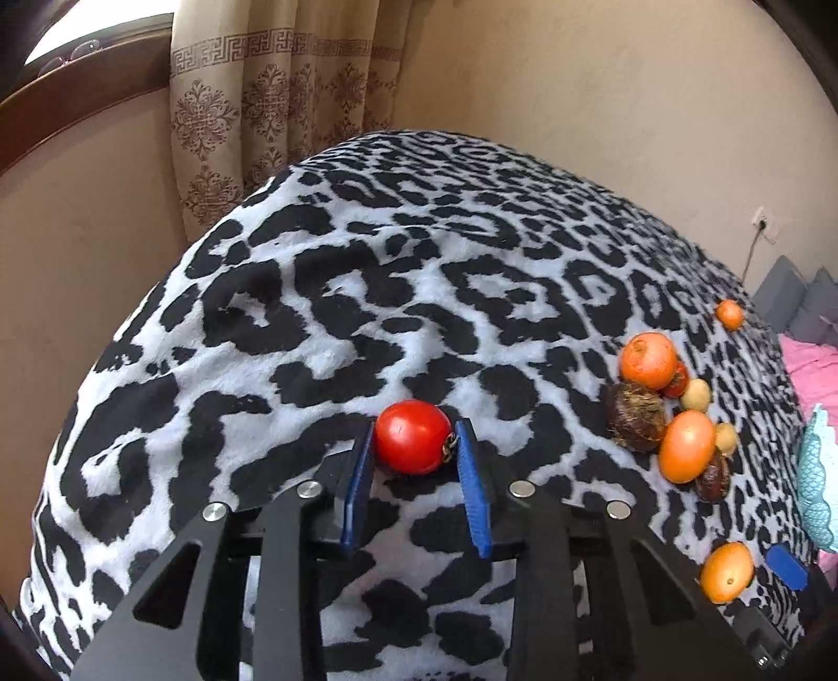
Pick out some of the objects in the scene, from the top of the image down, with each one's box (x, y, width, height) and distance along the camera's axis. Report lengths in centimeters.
orange fruit: [620, 332, 58, 59]; 15.2 cm
brown beetroot: [606, 382, 60, 71]; 13.6 cm

